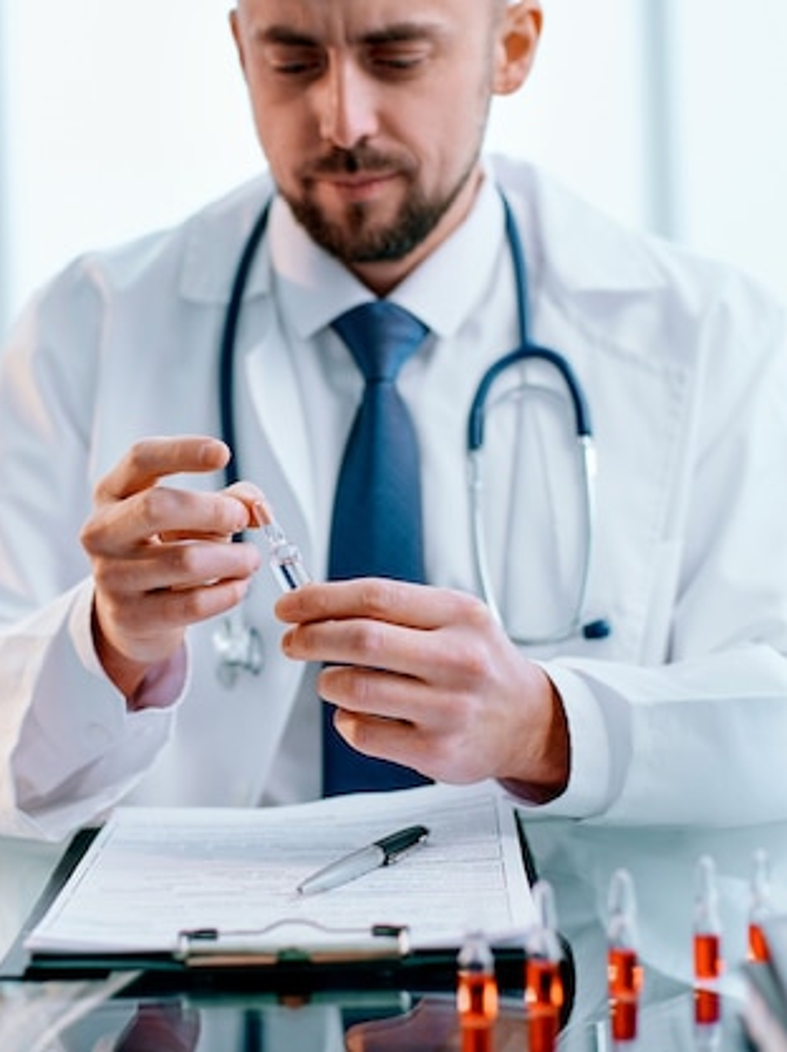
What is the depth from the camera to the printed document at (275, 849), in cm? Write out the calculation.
Opposite edges: (31, 932), (533, 903)
True size across the view ≈ 35.5 cm
Size in the image = √((533 − 31)² + (932 − 903)²) = 503 px
Focal length ≈ 1760 px
Distance = focal length × true size / size in the image = 1760 × 35.5 / 503 = 124.2 cm
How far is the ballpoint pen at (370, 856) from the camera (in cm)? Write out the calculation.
Opposite edges: (297, 894), (430, 829)
True size across the view ≈ 10.5 cm
Size in the image = √((430 − 297)² + (894 − 829)²) = 148 px
Distance = focal length × true size / size in the image = 1760 × 10.5 / 148 = 124.9 cm
